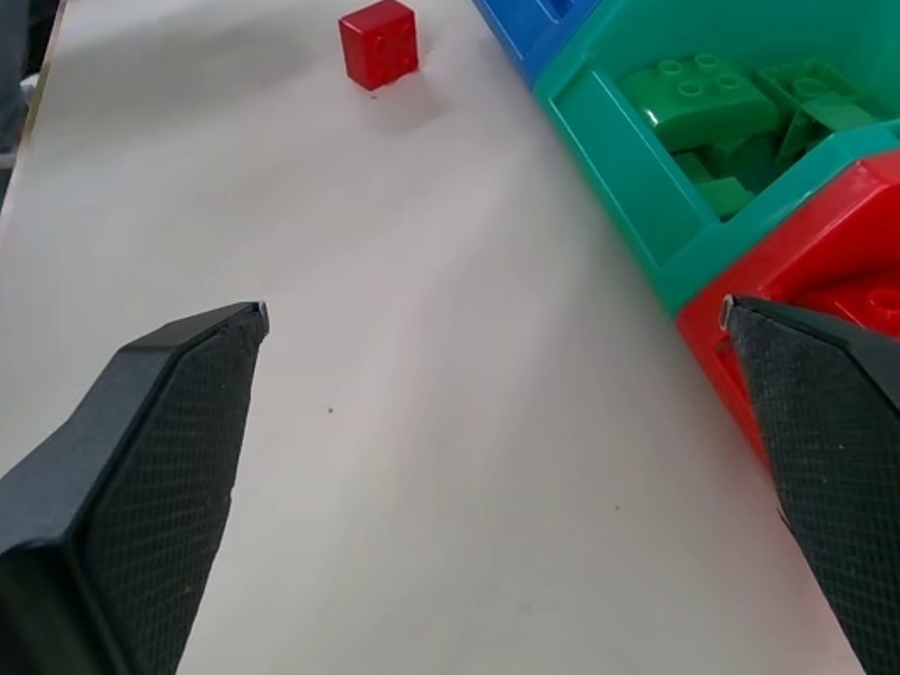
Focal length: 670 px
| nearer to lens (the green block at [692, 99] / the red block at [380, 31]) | The green block |
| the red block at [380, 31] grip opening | 1.3in |
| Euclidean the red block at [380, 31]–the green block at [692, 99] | 5.7in |
